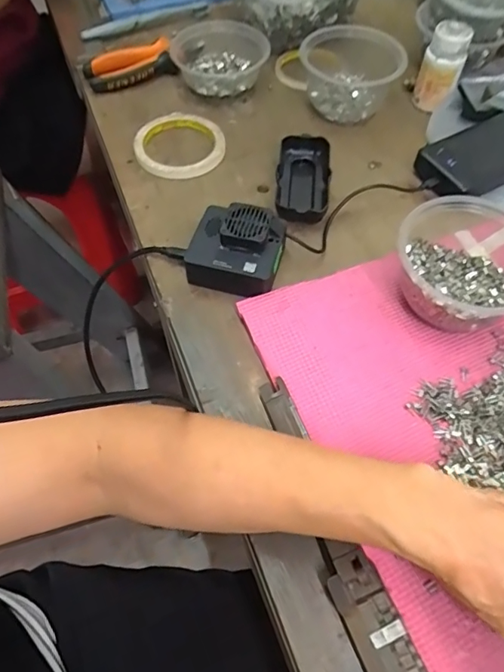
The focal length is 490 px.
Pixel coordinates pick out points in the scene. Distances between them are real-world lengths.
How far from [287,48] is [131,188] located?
0.988 feet

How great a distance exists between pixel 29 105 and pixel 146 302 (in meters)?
0.533

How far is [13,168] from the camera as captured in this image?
0.850 metres

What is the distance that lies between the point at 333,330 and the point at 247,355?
0.075 m

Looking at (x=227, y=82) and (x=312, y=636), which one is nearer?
(x=312, y=636)

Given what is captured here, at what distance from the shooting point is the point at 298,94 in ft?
1.882

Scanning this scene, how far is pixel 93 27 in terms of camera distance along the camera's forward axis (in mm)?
608

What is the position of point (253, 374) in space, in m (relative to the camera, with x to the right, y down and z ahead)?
(0.001, 0.032, 0.398)

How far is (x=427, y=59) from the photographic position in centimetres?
53.6

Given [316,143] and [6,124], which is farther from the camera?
[6,124]

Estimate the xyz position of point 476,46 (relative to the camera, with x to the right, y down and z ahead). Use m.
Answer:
(0.258, -0.332, 0.563)

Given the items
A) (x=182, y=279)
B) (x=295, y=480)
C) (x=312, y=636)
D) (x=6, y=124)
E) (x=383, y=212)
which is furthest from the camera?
(x=6, y=124)

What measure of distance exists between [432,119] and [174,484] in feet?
1.618

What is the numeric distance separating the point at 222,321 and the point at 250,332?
3.2cm

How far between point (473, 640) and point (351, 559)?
0.278 ft

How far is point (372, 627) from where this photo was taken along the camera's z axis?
29.5 centimetres

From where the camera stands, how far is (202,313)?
432 millimetres

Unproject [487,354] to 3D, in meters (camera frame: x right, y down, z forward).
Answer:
(0.192, 0.015, 0.400)

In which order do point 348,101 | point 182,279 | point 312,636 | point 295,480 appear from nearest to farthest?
point 295,480, point 312,636, point 182,279, point 348,101

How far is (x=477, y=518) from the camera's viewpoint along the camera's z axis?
0.851ft

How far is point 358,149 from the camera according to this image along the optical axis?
540 millimetres

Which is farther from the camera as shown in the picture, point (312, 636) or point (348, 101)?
point (348, 101)

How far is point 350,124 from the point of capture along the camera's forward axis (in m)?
0.560
